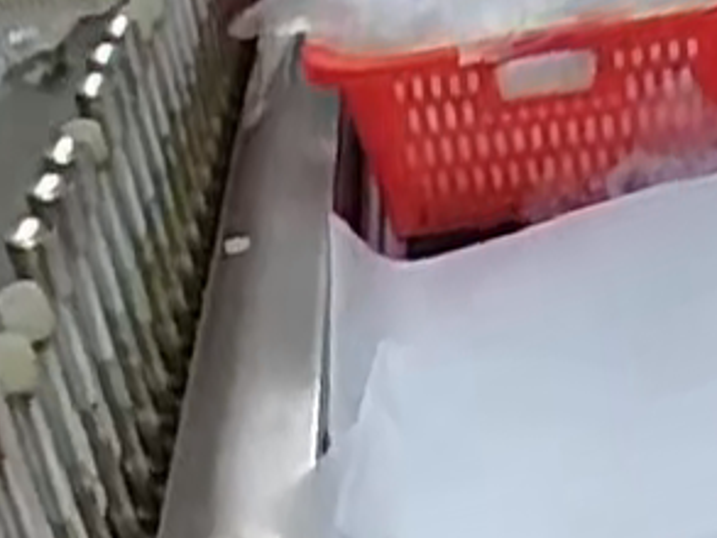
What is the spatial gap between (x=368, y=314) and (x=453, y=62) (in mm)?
209

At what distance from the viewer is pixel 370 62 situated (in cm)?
127.5

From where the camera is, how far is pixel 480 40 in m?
1.274

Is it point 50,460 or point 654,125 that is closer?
point 50,460

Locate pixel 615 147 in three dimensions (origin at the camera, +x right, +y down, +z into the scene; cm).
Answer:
(19.5, -9.2, 130.1)

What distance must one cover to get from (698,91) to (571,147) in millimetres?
119

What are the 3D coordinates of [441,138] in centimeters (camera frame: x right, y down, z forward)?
(6.5, -10.1, 133.7)

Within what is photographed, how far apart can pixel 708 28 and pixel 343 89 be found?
0.286 metres

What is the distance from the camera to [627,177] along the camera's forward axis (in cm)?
129.6

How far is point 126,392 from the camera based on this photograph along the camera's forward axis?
3.339ft

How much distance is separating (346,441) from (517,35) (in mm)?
393

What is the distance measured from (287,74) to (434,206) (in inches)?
6.46

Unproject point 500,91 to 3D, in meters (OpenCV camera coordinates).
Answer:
(0.107, -0.134, 1.298)

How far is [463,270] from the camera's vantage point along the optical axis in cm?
127.7

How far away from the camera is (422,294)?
4.085 ft

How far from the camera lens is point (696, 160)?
1.294 m

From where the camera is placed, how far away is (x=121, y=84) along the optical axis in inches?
43.01

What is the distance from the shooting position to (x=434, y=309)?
1214 mm

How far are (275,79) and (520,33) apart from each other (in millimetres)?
200

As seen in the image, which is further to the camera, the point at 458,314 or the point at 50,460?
the point at 458,314
